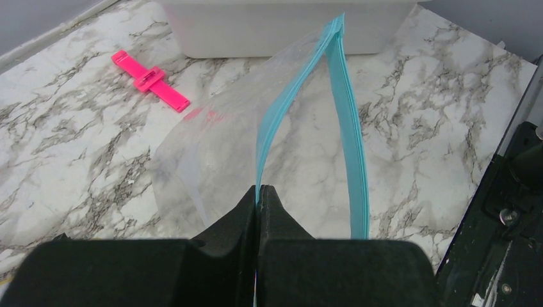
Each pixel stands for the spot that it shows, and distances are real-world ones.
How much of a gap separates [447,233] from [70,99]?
60.2 centimetres

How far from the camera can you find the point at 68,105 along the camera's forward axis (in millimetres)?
431

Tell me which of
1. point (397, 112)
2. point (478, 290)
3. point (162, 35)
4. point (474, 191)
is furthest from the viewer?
point (162, 35)

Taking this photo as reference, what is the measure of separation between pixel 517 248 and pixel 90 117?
646mm

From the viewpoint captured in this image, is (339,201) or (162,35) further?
(162,35)

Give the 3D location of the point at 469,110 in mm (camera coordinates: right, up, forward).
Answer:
(338, 81, 476)

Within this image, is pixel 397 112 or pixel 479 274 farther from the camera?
pixel 397 112

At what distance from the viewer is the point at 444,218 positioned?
39.2cm

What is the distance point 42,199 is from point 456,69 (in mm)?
703

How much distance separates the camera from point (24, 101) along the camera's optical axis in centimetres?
43.0

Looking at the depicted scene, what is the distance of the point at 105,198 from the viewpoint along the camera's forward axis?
1.228 ft

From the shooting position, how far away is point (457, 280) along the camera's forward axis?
0.358 m

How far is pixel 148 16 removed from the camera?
520 millimetres

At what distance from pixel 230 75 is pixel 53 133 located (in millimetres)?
282

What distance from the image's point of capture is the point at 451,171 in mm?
425

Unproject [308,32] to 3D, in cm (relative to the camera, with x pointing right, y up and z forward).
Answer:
(5.4, 19.5, 43.2)

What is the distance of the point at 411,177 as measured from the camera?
0.416 meters

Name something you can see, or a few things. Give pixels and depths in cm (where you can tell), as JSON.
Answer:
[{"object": "zip-top bag", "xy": [212, 137]}, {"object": "table", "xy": [77, 141], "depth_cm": 40.6}]
